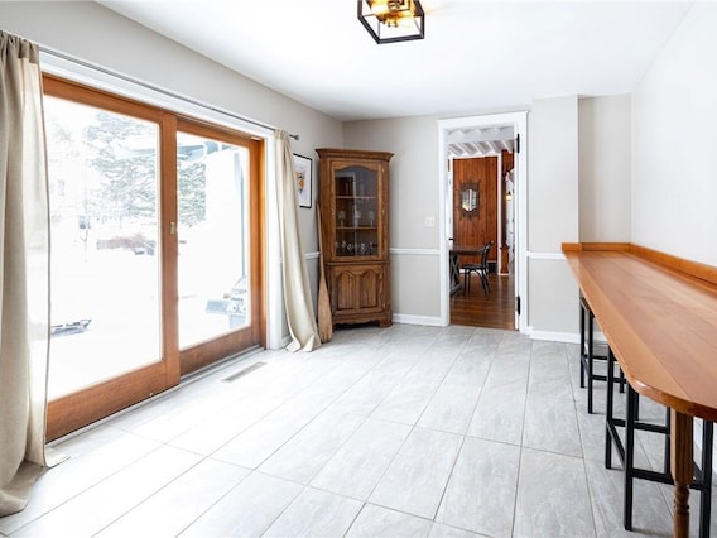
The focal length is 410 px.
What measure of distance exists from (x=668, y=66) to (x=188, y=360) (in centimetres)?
401

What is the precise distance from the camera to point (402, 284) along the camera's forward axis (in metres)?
4.96

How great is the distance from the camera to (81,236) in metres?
2.43

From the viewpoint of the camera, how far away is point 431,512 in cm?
166

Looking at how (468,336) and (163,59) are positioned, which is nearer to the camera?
(163,59)

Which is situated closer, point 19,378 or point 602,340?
point 19,378

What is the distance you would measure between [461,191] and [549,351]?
6.59m

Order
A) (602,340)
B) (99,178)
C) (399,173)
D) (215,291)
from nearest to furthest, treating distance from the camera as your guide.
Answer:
1. (99,178)
2. (215,291)
3. (602,340)
4. (399,173)

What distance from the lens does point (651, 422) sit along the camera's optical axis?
7.80 ft

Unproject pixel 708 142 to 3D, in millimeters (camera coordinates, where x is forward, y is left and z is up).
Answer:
(2010, -1764, 639)

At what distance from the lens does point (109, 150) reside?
2.56 meters

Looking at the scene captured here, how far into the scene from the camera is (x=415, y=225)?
4.85 m

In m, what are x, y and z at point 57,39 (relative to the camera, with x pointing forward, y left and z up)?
(2.15, 1.53, 1.17)

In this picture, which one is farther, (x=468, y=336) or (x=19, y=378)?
(x=468, y=336)

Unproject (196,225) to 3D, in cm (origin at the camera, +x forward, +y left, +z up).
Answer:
(327, 127, 34)

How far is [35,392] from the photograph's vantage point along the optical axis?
1.98m

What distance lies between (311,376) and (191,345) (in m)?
0.97

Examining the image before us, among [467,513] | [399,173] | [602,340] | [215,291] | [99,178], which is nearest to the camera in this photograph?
[467,513]

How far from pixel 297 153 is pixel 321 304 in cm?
158

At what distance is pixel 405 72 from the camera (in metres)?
3.36

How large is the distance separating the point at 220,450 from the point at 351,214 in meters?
3.07

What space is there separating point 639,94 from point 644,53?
29.0 inches

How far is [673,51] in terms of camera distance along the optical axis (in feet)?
8.50
